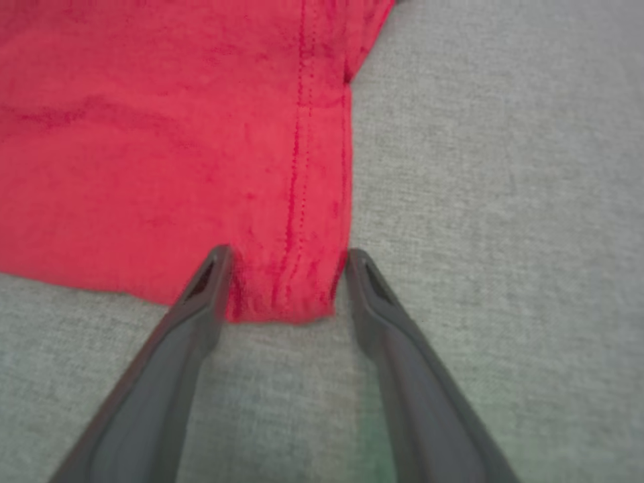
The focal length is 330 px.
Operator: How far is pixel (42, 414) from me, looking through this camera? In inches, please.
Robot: 3.1 inches
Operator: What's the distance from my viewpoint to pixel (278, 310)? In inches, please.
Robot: 3.6 inches
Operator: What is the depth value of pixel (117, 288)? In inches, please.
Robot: 3.6 inches
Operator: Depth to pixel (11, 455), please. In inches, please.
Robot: 2.9 inches
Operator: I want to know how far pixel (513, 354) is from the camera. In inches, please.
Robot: 3.7 inches
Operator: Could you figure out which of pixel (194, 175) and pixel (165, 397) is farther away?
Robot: Pixel (194, 175)
